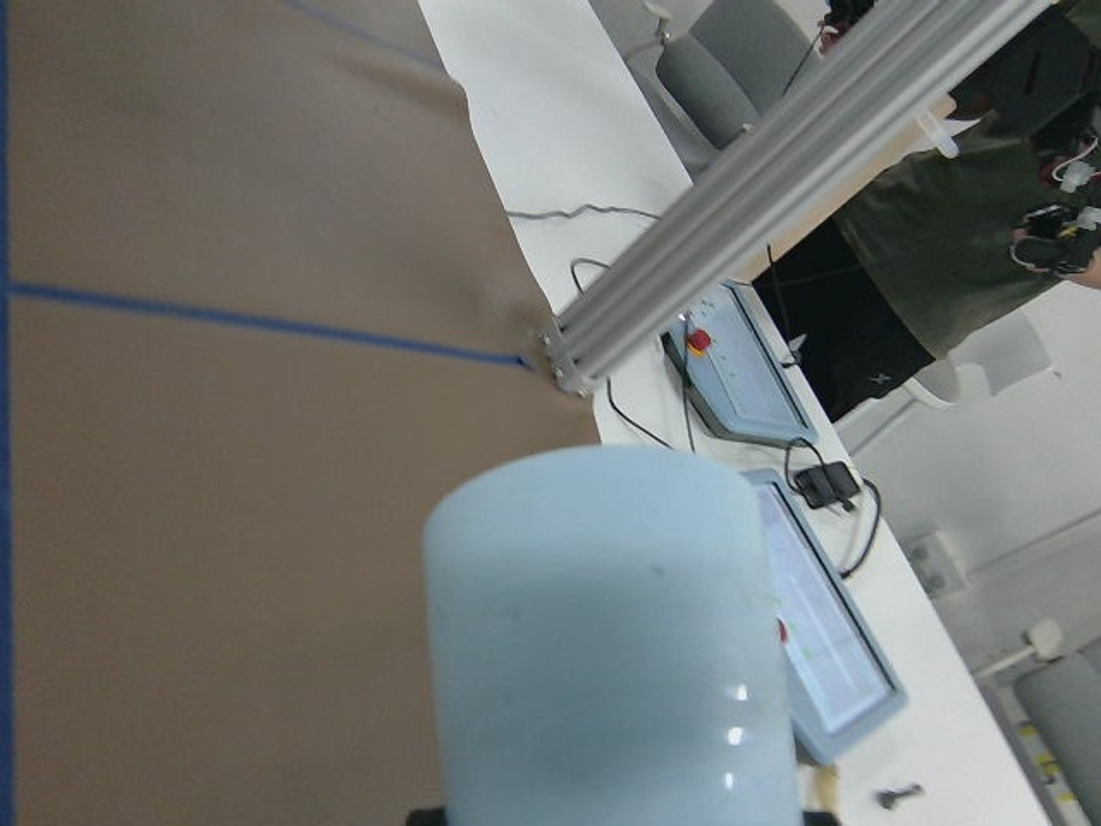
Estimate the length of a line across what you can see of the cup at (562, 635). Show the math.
Real size ~ 6.7 cm
Edges: (429, 635), (778, 635)
Size in the image = 778 - 429 = 349 px
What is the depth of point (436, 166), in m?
0.668
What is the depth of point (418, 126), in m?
0.679
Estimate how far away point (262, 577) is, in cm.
39.0
